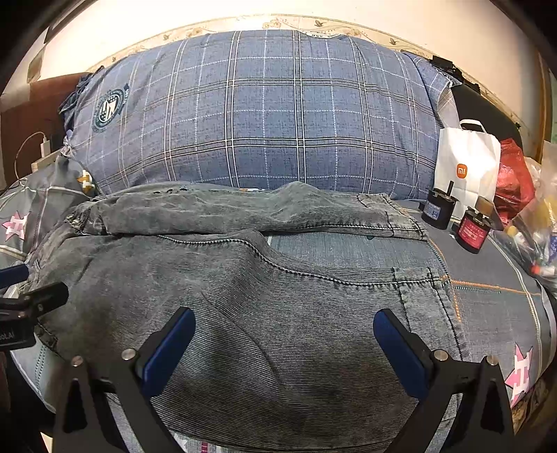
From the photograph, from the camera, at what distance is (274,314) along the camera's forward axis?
17.2 cm

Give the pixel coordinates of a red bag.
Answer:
(515, 178)

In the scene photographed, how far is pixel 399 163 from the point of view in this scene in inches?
17.10

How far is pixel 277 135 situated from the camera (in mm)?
427

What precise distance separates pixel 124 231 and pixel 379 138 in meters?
0.534

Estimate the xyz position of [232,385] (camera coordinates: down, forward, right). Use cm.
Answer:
(9.2, 11.6, -3.2)

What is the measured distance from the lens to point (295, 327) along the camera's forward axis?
0.540 feet

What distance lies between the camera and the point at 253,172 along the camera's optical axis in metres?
0.464

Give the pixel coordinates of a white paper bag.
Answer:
[467, 167]

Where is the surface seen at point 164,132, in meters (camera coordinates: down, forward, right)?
(-0.276, 0.416, -0.285)

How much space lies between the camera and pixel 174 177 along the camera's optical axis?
1.516ft

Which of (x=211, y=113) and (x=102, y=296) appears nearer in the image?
(x=102, y=296)

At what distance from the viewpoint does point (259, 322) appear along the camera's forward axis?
16.2 cm

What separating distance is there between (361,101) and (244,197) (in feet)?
1.174

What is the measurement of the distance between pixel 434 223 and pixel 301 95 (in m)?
0.387

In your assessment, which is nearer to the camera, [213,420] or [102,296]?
[213,420]

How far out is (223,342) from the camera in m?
0.138

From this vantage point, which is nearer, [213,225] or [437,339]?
[437,339]

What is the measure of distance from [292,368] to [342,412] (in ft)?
0.163
